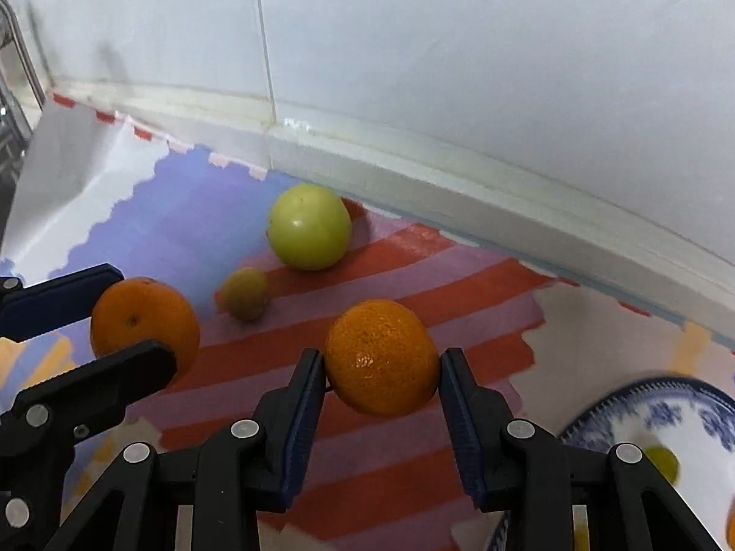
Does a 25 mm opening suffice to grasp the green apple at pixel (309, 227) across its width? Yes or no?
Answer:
No
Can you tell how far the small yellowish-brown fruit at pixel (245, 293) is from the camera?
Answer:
Approx. 184 mm
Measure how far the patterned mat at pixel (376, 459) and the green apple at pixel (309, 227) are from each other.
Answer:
Approx. 121 mm
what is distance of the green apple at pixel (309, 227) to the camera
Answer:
Approx. 195 mm
